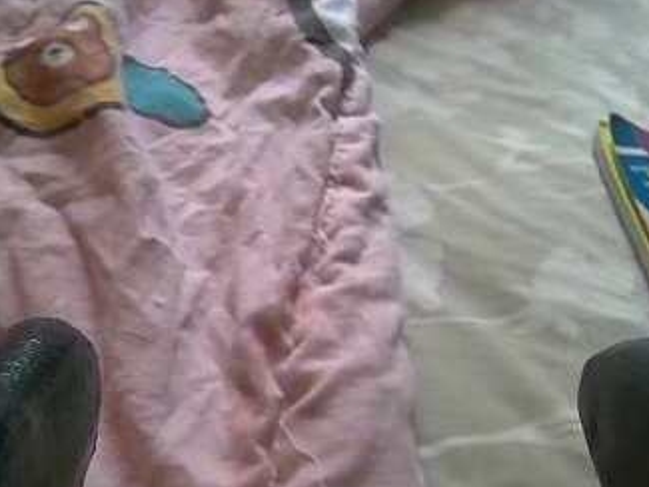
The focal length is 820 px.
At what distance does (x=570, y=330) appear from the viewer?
0.30 m

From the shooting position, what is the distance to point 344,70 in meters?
0.33

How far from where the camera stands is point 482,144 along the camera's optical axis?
0.38 metres

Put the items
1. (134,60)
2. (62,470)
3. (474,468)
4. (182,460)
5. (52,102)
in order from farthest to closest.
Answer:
(134,60) > (52,102) > (474,468) > (182,460) > (62,470)

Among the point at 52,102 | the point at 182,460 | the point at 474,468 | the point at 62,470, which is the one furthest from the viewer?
the point at 52,102

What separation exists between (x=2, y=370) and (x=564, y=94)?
1.257 ft

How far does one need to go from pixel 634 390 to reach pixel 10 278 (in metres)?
0.21

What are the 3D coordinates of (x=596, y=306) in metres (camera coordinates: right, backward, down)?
(0.103, -0.308, 0.025)

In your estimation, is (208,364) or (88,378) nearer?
(88,378)

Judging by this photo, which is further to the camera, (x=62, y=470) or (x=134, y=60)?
(x=134, y=60)

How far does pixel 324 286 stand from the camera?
26.4 centimetres

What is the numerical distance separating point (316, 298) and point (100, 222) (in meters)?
0.08

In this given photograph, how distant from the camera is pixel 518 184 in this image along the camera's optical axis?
0.36 metres

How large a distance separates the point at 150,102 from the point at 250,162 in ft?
0.17

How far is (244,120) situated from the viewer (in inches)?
12.89

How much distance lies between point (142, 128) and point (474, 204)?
142 millimetres

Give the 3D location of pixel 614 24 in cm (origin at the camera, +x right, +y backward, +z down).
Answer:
(16.5, -47.8, -12.4)

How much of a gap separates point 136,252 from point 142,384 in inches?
2.00

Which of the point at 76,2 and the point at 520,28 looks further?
the point at 520,28

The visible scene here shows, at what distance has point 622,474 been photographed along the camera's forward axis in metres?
0.09

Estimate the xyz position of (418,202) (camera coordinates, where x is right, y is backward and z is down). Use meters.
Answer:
(0.039, -0.346, -0.017)

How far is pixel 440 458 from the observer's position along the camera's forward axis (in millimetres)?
252

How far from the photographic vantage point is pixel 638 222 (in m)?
0.33
